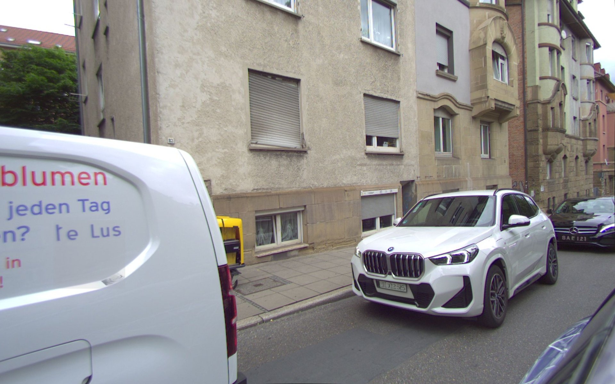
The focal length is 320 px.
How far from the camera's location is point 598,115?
2832 centimetres

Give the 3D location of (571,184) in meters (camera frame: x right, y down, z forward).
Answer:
(20.57, -0.32, 24.38)

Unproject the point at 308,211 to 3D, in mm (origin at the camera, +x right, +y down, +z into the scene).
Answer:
(129, 542, 7818)

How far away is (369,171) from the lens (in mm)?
9400

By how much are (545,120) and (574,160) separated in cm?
815

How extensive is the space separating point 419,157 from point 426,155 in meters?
0.53

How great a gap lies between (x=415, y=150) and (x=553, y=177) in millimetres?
17116

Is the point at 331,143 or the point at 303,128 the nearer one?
the point at 303,128

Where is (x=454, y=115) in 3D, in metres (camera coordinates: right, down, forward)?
(6.30, -2.95, 13.27)

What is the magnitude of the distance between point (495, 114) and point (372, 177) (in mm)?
9854

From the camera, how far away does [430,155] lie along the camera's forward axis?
11638mm

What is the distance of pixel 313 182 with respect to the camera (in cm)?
805

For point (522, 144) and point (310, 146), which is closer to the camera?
point (310, 146)

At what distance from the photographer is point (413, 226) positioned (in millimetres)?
4674

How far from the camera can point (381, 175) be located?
9760 mm

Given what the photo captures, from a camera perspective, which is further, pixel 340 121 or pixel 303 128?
pixel 340 121

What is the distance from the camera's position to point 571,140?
80.6ft

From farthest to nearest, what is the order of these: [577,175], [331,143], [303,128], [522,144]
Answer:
1. [577,175]
2. [522,144]
3. [331,143]
4. [303,128]

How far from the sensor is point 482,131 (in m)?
15.3

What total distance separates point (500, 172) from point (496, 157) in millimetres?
775

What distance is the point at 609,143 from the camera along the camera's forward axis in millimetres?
36047

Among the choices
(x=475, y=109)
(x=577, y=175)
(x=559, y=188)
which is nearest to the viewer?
(x=475, y=109)

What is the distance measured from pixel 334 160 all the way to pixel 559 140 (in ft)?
64.0
